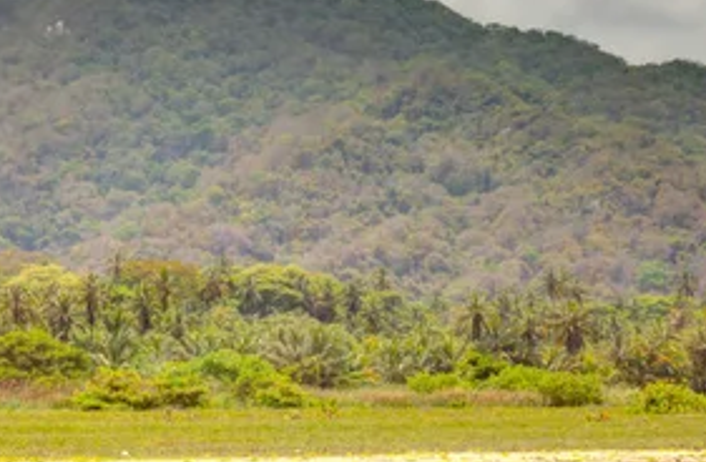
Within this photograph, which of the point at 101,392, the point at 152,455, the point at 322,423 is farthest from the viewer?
the point at 101,392

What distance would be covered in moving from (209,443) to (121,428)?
9022 mm

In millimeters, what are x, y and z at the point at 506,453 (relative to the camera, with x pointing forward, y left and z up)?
(45040, -4741, -6890)

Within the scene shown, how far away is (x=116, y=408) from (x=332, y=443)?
2544 cm

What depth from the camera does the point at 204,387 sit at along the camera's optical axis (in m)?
76.7

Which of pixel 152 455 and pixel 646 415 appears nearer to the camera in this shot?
pixel 152 455

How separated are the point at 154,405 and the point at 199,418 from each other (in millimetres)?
8910

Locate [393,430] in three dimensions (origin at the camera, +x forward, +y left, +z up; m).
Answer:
(57.03, -1.57, -7.86)

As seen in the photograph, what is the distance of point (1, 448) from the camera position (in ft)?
149

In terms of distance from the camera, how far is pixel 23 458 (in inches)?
1596

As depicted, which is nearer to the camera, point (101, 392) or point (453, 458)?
point (453, 458)

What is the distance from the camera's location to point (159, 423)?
60040mm

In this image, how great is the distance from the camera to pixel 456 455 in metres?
44.2

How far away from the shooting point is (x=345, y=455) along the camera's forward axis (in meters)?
44.0

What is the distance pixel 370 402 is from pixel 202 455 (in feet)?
124

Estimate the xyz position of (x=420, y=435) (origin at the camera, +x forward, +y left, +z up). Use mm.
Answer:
(53824, -2508, -7601)

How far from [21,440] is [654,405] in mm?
37401

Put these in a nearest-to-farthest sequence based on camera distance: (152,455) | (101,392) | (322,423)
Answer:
(152,455) < (322,423) < (101,392)

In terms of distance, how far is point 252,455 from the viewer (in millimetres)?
43370

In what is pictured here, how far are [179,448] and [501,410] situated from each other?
3149cm

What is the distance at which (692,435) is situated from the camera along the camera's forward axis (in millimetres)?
53957

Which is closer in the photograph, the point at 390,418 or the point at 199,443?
the point at 199,443

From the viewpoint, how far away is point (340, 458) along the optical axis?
1688 inches
